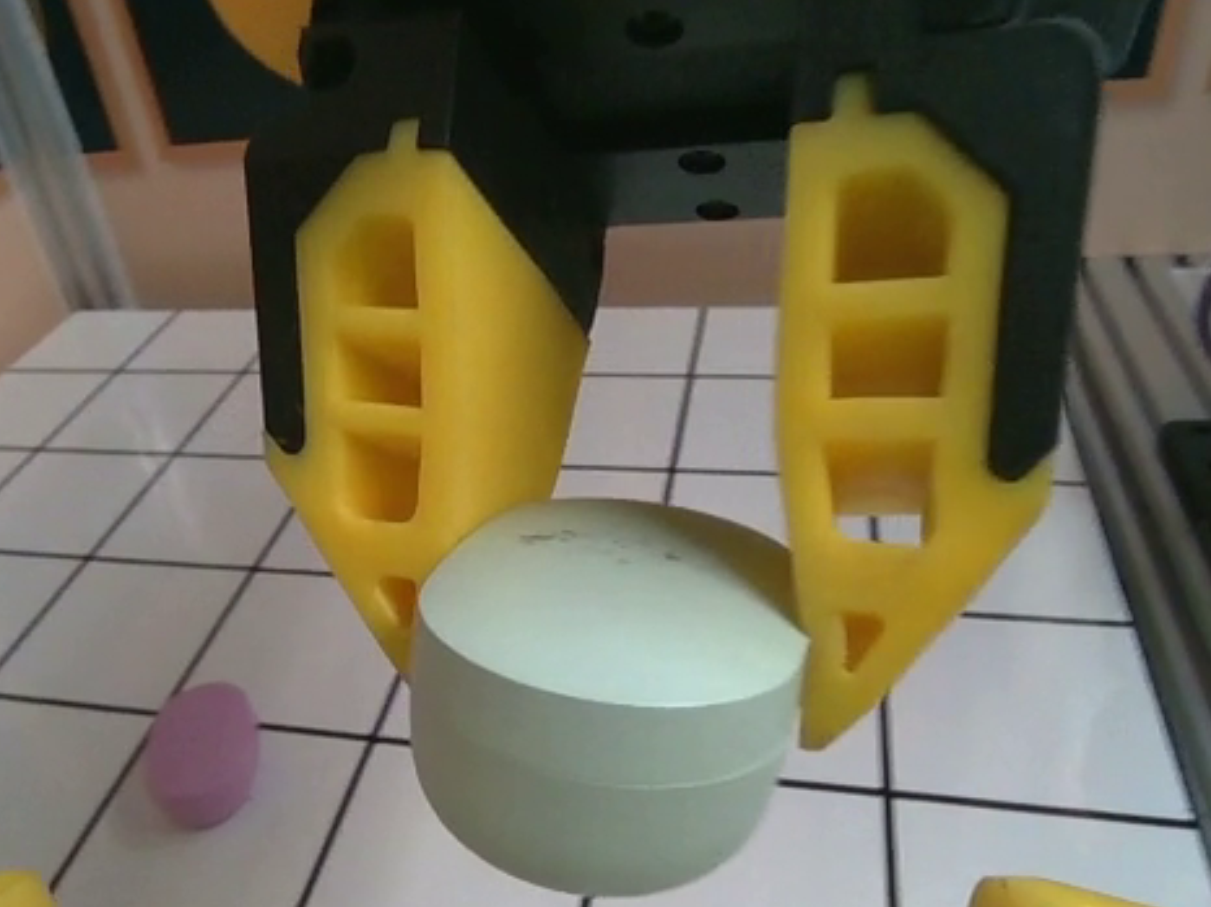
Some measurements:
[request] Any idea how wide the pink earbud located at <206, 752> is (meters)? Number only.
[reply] 0.045
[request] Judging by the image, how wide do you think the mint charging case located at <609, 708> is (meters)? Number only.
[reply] 0.038
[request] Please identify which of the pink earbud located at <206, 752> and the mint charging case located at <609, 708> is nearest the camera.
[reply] mint charging case
